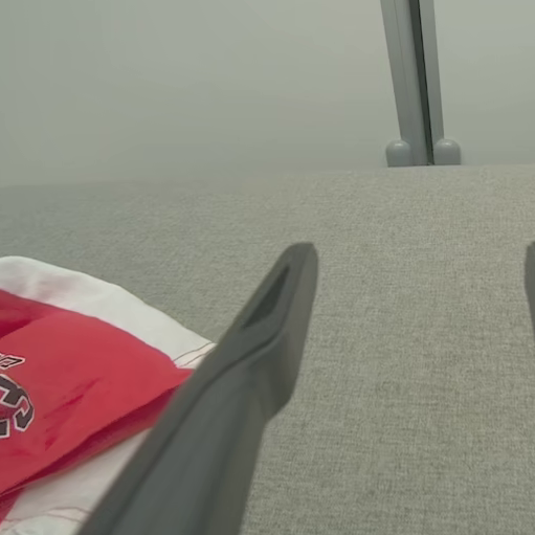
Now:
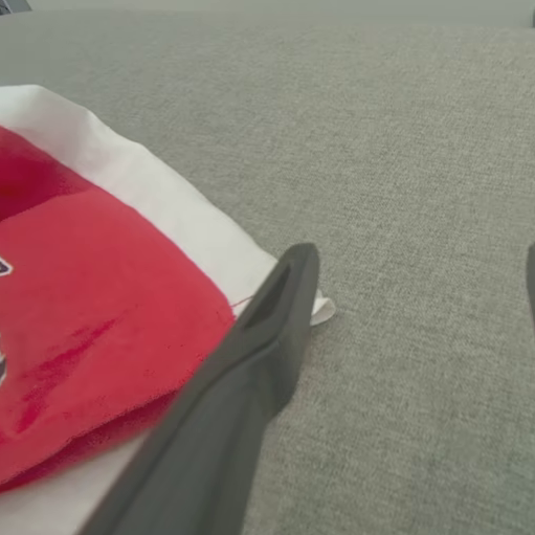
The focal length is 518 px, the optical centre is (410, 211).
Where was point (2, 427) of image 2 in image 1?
[32, 451]
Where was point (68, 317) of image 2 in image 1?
[68, 381]
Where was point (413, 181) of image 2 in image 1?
hidden
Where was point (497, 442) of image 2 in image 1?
[340, 408]
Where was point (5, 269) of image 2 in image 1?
[20, 360]
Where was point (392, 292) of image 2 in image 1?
hidden
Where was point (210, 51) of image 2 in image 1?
[127, 211]
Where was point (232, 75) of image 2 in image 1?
[148, 226]
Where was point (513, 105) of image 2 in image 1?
[351, 222]
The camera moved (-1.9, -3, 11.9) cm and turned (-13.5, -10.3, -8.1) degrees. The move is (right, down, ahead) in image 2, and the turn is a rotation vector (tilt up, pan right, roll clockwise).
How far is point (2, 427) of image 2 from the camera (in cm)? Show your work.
In image 1: (32, 451)
Lens distortion: too large to triangulate
Depth ~ 12.3 cm
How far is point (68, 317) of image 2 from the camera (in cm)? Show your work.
In image 1: (68, 381)
Lens distortion: small
Without the rotation = (68, 381) rotated by (13.5, 10.3, 8.1) degrees = (188, 207)
Shift in x = 188 - 68 = 120 px
Pixels from centre = 188 - 410 = -222 px
Depth = (focal length * move right - pixels from centre * move ahead) / shift = (518 * (-1.9) - (-222) * 11.9) / 120 = (-984.2 - (-2641.8)) / 120 = 1657.6 / 120 = 13.8 cm
